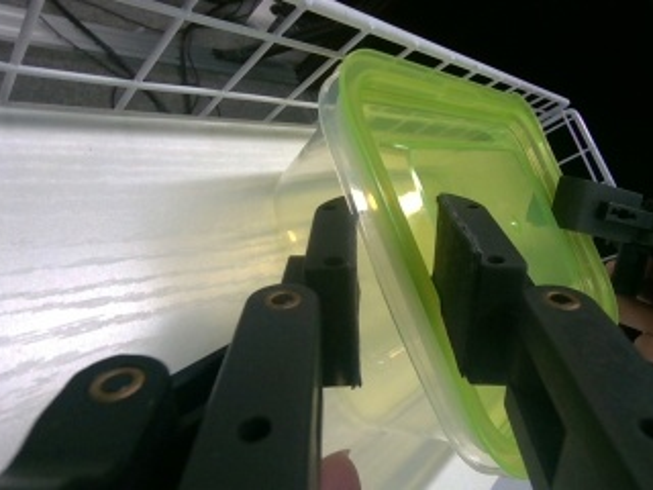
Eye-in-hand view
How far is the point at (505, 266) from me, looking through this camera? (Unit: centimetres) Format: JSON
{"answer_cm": 7.7}
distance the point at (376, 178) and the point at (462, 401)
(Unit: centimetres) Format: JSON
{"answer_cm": 5.4}
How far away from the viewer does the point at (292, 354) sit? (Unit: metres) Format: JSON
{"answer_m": 0.063}
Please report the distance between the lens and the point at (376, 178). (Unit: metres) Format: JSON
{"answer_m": 0.098}
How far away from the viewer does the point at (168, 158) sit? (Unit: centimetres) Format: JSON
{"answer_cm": 12.9}
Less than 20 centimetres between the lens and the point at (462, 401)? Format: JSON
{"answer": true}
